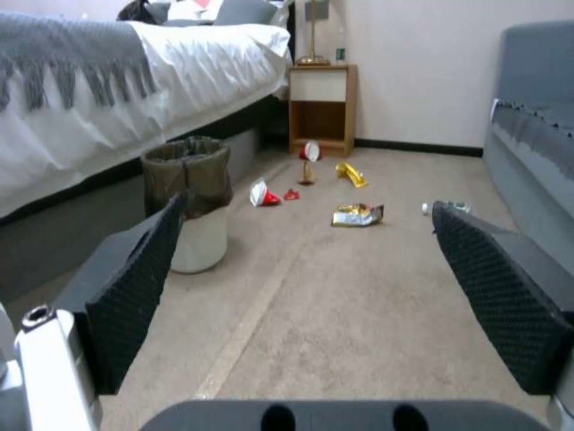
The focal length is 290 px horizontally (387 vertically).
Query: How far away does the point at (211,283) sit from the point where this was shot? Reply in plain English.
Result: By my estimate, the point at (211,283) is 804 millimetres from the camera.
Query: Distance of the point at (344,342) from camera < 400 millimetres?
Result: nope
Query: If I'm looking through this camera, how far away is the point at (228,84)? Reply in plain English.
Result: In this image, the depth of the point at (228,84) is roughly 1269 millimetres.
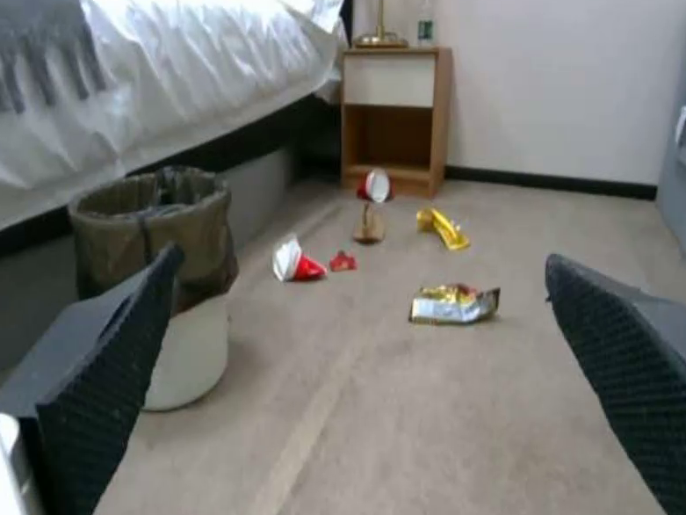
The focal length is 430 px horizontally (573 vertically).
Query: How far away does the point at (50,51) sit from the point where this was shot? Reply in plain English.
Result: By my estimate, the point at (50,51) is 685 millimetres from the camera.
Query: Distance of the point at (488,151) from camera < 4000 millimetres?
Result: yep
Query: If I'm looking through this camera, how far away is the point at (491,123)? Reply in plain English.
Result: In this image, the depth of the point at (491,123) is roughly 1786 millimetres.
